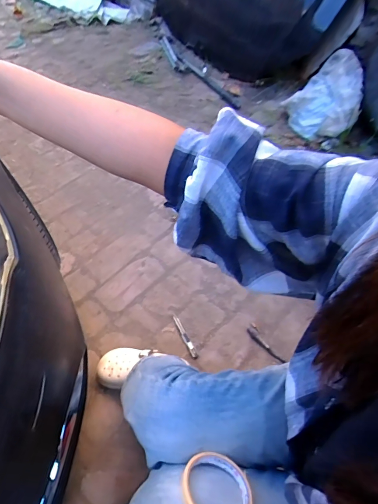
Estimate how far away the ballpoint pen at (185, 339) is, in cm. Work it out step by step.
Opposite edges: (173, 315), (196, 358)
Physical size across the line of sight ~ 14.7 cm
Size in the image = sqrt((196 - 173)**2 + (358 - 315)**2) = 49 px
Focal length ~ 330 px
Distance from the camera = focal length * physical size / size in the image = 330 * 14.7 / 49 = 99.0 cm
